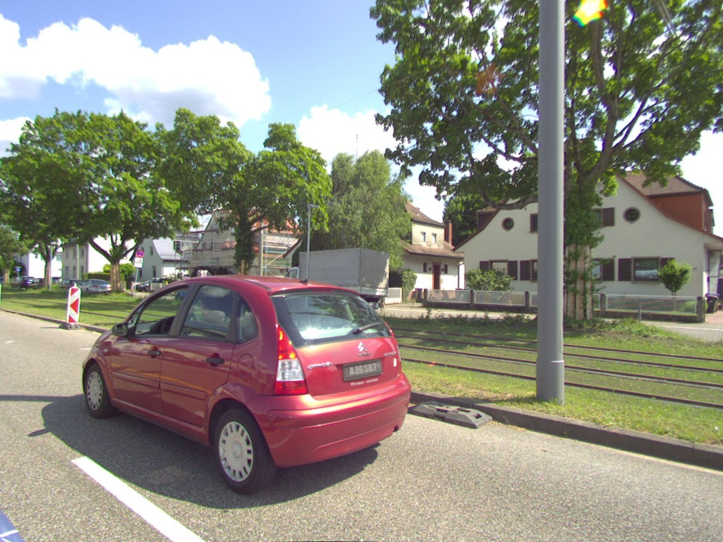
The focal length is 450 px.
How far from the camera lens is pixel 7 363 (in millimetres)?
7122

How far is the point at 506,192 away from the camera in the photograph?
16435 millimetres

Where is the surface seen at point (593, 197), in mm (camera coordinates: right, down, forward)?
(6995, -2186, 14219)

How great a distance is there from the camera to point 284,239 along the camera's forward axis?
45.6m

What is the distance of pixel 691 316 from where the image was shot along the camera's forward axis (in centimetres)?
1868

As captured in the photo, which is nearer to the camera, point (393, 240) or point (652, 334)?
point (652, 334)

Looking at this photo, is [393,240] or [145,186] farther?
[145,186]

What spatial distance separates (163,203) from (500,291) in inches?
973

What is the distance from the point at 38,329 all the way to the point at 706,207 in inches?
1232

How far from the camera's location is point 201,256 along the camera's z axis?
167 feet

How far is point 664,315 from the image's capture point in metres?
19.2

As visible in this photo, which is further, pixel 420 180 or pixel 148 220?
pixel 148 220

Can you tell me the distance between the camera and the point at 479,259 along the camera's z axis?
30.3 meters

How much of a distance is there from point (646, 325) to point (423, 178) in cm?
974

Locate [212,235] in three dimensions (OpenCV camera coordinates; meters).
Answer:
(-16.82, -3.82, 49.72)

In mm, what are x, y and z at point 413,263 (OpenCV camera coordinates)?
(3994, -602, 35256)

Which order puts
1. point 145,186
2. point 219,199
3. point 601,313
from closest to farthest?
point 601,313 < point 219,199 < point 145,186

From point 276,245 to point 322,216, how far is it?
25.3 meters

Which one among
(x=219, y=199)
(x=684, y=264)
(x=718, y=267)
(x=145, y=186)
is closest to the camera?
(x=219, y=199)

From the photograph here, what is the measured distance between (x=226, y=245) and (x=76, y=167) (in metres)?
16.3

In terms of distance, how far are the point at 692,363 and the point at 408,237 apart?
27.3 meters

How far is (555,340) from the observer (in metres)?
5.34

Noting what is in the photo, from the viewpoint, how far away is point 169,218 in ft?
131
